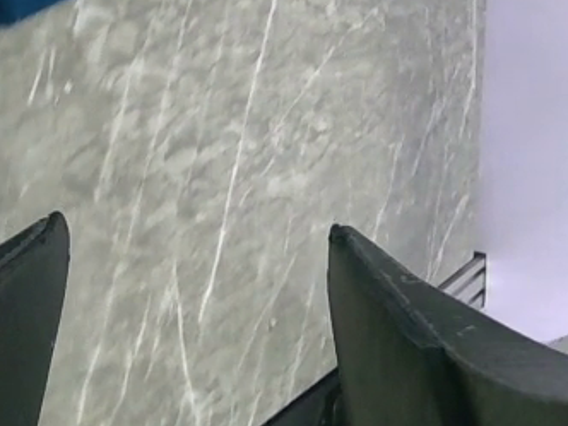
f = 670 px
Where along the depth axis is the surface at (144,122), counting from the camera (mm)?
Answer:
351 millimetres.
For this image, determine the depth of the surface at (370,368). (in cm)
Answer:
11.2 centimetres.
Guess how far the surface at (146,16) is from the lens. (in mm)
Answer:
339 millimetres.
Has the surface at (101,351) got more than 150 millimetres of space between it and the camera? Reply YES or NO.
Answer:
YES.
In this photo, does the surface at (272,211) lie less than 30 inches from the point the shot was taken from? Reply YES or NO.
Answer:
YES.
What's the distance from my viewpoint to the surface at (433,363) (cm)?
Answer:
8.0 centimetres.
